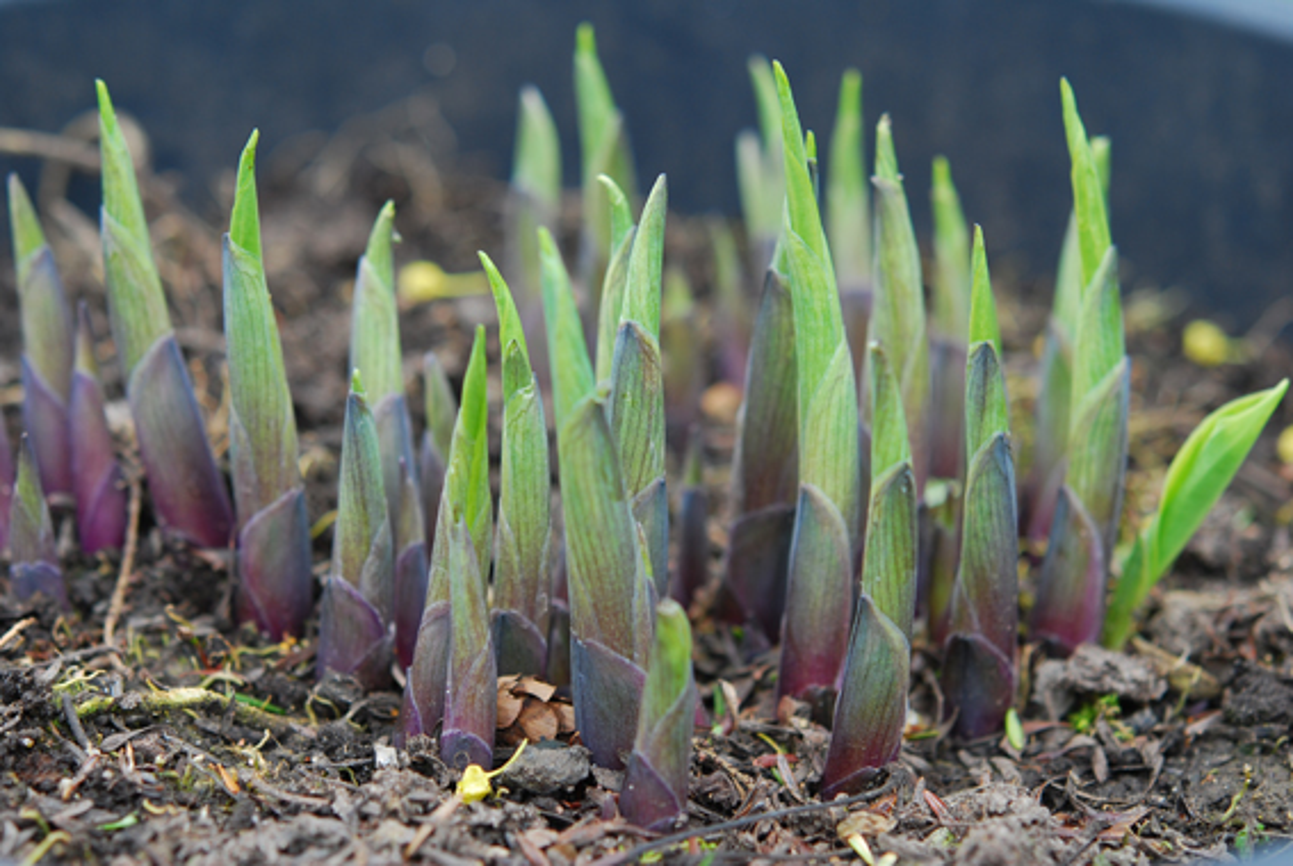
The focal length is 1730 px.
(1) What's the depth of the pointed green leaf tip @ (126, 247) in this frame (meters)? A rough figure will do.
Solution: Roughly 0.38m.
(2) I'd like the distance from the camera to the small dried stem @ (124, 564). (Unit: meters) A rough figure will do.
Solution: Roughly 0.40m.
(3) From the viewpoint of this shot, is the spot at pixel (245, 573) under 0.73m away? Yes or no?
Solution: Yes.
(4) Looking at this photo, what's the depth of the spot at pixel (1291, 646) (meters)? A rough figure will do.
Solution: Roughly 0.40m.
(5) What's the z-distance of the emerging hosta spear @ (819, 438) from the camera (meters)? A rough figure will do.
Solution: Roughly 0.35m.
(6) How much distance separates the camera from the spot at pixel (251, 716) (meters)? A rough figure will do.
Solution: Roughly 0.36m.
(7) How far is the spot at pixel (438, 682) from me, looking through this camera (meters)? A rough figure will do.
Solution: Roughly 0.35m.
